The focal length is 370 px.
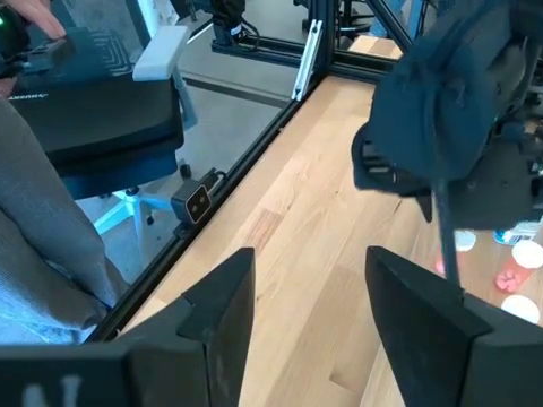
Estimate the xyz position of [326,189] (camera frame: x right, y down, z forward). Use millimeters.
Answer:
(84, -22, 547)

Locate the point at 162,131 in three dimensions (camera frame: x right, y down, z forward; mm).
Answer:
(-305, -202, 1027)

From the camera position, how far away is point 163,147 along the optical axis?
1067 millimetres

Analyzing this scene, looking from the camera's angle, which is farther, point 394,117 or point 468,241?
point 468,241

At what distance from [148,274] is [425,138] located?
0.40 meters

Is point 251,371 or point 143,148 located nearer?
point 251,371

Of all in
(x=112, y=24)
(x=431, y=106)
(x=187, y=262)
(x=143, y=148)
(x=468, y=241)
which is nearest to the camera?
(x=431, y=106)

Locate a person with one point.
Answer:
(0, 215)

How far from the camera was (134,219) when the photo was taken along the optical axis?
1.50m

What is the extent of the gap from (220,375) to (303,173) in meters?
0.52

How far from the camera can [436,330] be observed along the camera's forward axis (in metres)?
0.07

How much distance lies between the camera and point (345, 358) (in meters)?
0.38

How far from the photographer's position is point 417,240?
0.42 metres

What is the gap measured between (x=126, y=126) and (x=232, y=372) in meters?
1.05

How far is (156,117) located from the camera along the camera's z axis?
3.374 feet

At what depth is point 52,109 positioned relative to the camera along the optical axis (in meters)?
1.11

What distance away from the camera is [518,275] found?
336 mm

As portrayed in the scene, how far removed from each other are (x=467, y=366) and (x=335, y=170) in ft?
1.72
